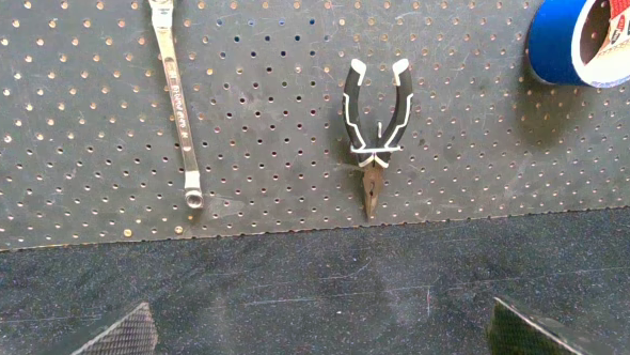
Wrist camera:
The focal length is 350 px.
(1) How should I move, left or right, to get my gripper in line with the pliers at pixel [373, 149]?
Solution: Right
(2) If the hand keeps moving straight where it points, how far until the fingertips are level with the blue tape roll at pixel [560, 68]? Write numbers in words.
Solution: Twenty-six centimetres
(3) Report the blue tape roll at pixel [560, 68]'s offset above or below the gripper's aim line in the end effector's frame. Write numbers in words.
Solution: Up: four centimetres
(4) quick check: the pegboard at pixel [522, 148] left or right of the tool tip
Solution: Right
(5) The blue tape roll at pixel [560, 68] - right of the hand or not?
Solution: Yes
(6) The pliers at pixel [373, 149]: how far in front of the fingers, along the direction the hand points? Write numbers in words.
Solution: Twenty-four centimetres
